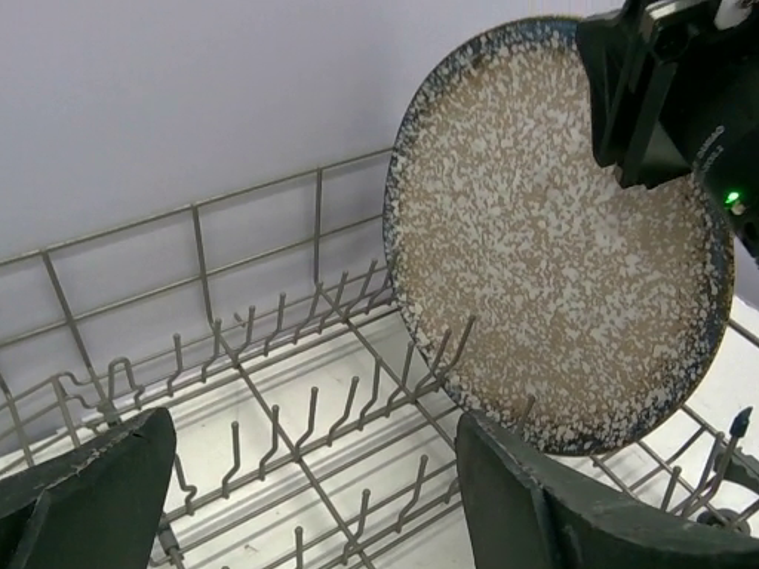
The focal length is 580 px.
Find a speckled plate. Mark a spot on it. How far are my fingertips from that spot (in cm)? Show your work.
Where the fingertips would meet: at (311, 423), depth: about 14.9 cm
Speckled plate: at (596, 285), depth: about 34.5 cm
Forward = object depth - fingertip depth = 34.5 - 14.9 = 19.6 cm
Right of the fingertips: about 16.2 cm
Down from the fingertips: about -6.0 cm
Straight-line distance = sqrt(forward^2 + right^2 + down^2) = sqrt(19.6^2 + 16.2^2 + (-6.0)^2) = 26.1 cm
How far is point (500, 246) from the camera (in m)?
0.397
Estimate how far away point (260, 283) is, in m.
0.521
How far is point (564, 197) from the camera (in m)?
0.347
